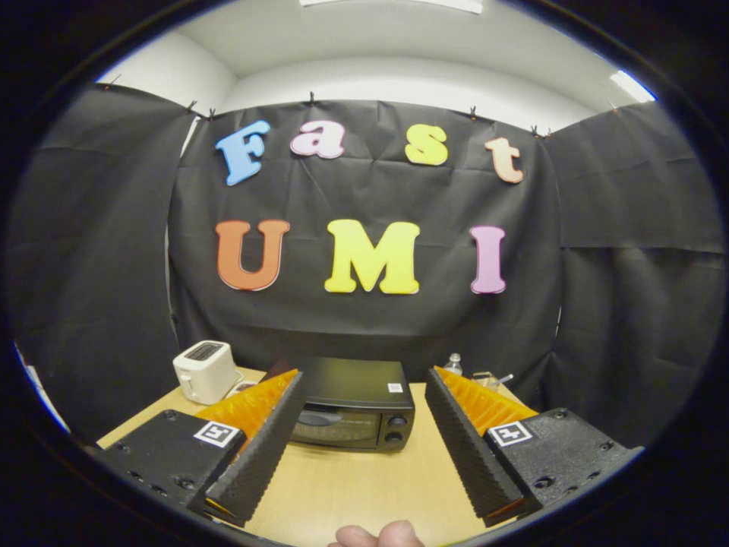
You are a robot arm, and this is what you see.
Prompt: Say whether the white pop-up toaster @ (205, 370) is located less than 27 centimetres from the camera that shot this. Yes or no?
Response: No

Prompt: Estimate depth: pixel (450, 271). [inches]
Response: 35.2 inches

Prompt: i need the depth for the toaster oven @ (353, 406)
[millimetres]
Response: 393 millimetres

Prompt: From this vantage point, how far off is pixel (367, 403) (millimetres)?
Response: 406 millimetres

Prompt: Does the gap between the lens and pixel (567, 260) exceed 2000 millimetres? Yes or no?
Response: No

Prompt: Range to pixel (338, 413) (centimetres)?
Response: 38.1 centimetres

